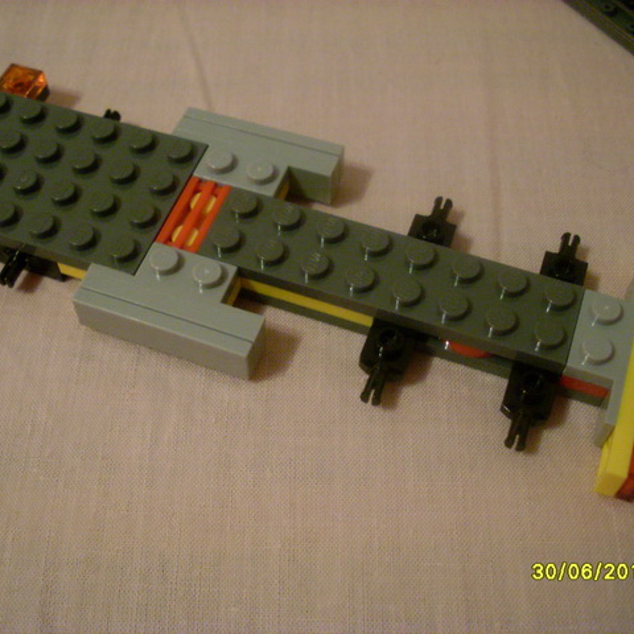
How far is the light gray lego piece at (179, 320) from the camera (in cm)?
16.0
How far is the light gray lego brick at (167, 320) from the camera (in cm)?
16.0
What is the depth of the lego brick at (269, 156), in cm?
17.6
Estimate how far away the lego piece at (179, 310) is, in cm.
16.0
